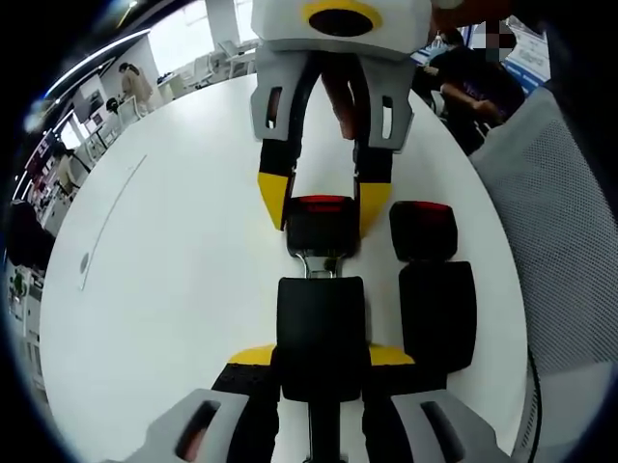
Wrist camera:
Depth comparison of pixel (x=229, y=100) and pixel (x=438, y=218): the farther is pixel (x=229, y=100).
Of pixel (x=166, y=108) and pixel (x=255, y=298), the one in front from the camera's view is pixel (x=255, y=298).
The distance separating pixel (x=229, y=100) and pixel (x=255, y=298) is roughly 43.3 centimetres.
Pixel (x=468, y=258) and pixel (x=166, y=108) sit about 83.4 centimetres from each other.
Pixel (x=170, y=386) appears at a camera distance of 11.0 centimetres.
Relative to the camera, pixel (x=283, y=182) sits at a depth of 13.8 centimetres.
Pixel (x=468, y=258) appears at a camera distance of 15.4 centimetres.
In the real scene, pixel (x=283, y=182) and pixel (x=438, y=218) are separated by 11.8 centimetres, point to point.
